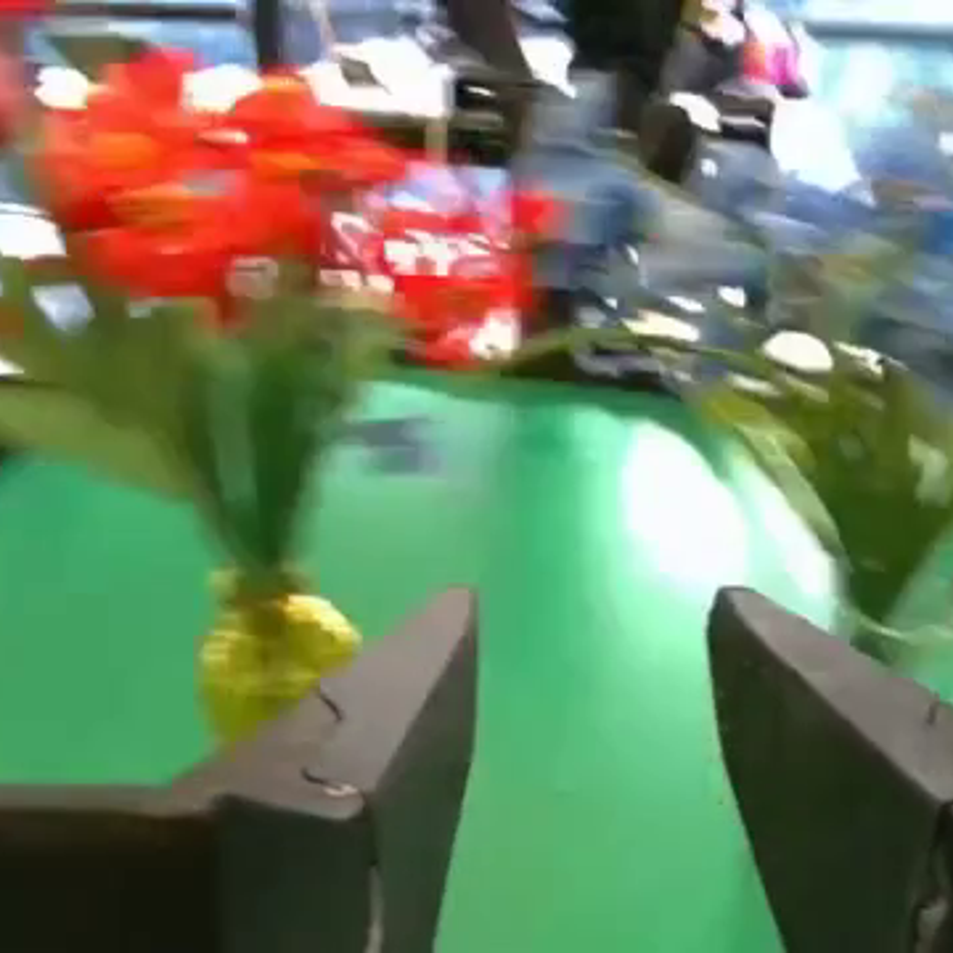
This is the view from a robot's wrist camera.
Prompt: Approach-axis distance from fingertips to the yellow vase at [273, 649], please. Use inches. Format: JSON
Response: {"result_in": 7.3}

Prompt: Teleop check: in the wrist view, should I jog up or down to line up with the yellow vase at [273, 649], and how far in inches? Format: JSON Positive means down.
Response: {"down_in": 4.4}

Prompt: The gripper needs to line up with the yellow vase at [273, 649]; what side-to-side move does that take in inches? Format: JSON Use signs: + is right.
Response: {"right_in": -3.7}

